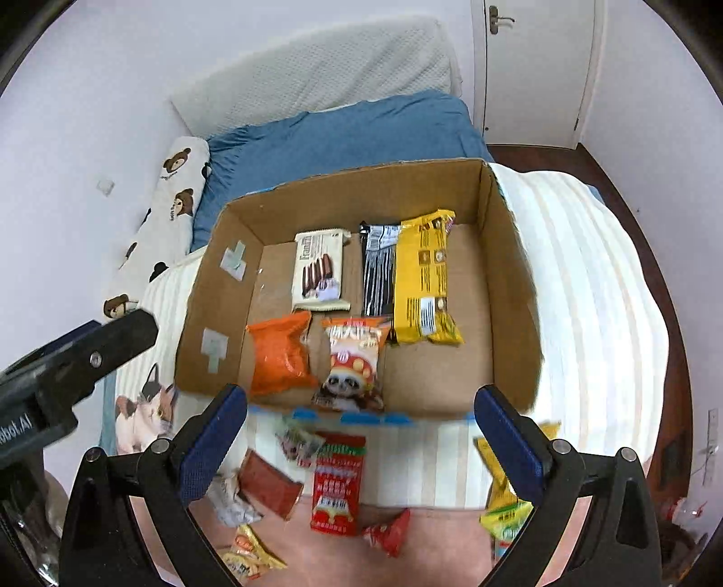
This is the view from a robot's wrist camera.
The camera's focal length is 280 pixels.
Q1. Which of the two, the surface at x=528, y=321 or the surface at x=523, y=474, is further from the camera?
A1. The surface at x=528, y=321.

Q2. Going by depth from the camera, is the surface at x=420, y=518 the nearer one relative to the surface at x=199, y=229? (Y/N)
A2. Y.

Q3. I'm wondering how far the surface at x=448, y=478 is from the surface at x=523, y=474.
A3. ~0.203 m.

Q4. Find the distance between the surface at x=299, y=102 and the camera.
A4. ~1.184 m.

Q5. What depth would a depth sensor at the camera report for the surface at x=448, y=478?
A5. ~0.225 m.

